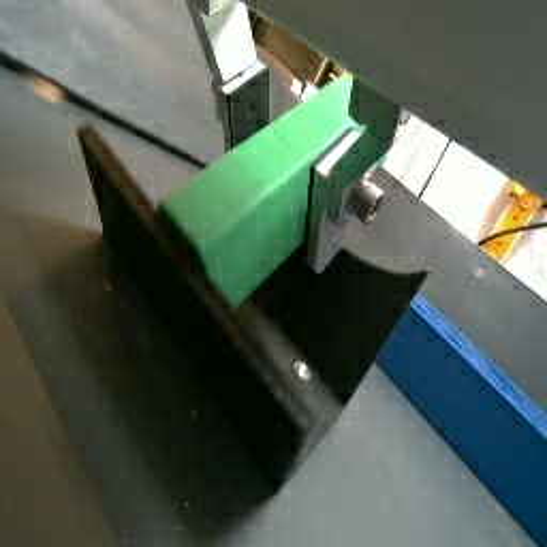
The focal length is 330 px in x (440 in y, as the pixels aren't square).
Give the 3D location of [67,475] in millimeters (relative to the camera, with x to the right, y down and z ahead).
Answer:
(-47, 36, 78)

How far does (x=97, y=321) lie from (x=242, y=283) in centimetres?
5.3

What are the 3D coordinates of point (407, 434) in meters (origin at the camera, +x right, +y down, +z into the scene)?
(0.095, 0.083, 0.227)

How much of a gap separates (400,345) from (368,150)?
21.2 centimetres

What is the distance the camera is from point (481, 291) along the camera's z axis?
1.709 feet

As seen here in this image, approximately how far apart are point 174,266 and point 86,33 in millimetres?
266

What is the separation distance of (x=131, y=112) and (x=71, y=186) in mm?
164

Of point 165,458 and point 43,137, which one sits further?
point 43,137

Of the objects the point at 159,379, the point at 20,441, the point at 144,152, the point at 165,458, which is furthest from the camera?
the point at 144,152

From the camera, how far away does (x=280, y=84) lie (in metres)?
0.66

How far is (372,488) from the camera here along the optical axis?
0.508ft

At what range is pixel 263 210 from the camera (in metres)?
0.11

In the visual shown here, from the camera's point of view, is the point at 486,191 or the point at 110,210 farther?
the point at 486,191

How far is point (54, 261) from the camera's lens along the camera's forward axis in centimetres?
12.6

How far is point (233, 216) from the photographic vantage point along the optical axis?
0.10 m

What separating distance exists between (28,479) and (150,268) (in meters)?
0.06

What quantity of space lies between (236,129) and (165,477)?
101mm

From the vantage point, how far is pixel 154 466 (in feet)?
0.31

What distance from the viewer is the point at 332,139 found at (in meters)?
0.12

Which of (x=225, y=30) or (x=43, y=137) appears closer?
(x=225, y=30)

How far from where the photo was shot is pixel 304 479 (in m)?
0.13

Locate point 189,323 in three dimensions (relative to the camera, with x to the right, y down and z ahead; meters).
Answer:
(-0.027, 0.013, 0.113)

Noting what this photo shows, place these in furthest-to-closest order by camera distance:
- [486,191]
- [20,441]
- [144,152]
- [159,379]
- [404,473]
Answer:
[486,191] > [144,152] > [404,473] > [159,379] > [20,441]
